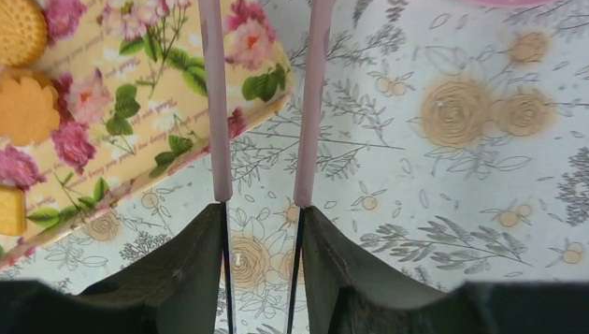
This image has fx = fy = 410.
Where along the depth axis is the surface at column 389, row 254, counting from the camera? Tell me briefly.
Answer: In this image, the depth of the surface at column 389, row 254 is roughly 27.8cm.
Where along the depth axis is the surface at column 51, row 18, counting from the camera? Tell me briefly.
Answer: In this image, the depth of the surface at column 51, row 18 is roughly 25.3cm.
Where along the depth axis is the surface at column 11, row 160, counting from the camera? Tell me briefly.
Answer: In this image, the depth of the surface at column 11, row 160 is roughly 27.2cm.
